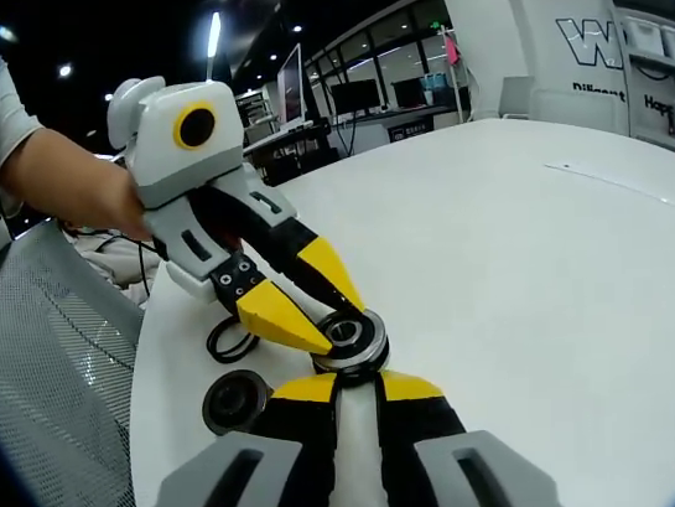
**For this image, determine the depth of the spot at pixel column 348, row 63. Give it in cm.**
about 412.5 cm

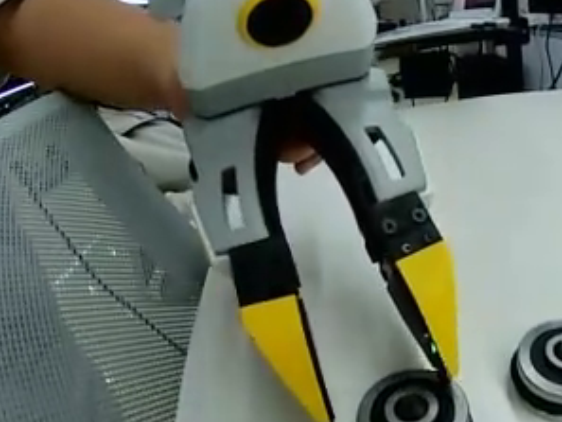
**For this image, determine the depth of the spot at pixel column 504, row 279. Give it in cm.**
about 19.2 cm

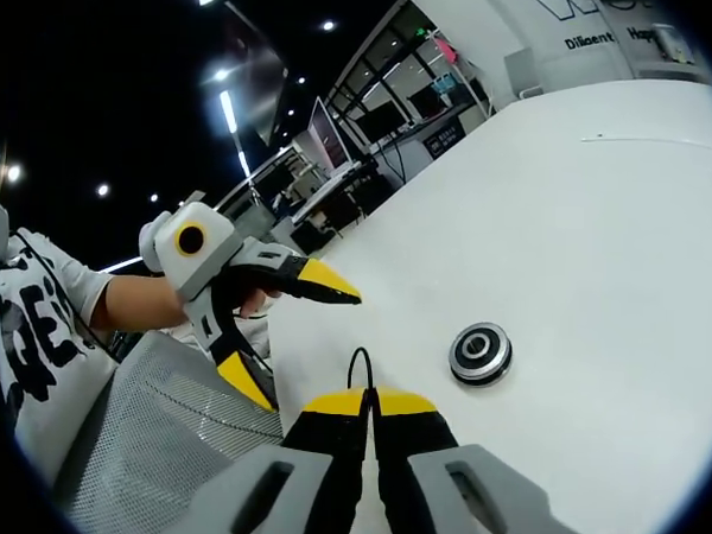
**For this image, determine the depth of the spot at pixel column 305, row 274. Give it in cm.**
about 17.9 cm

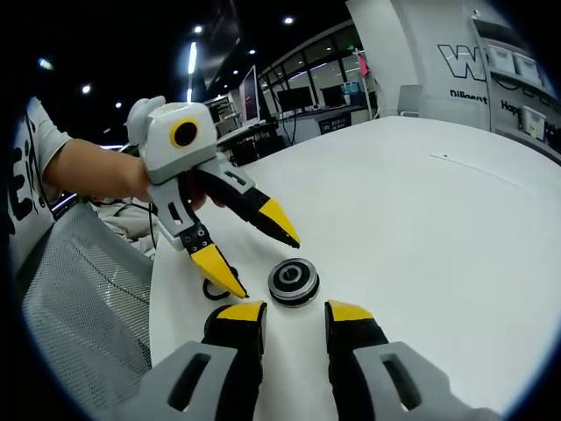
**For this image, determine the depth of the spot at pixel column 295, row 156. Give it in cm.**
about 51.3 cm

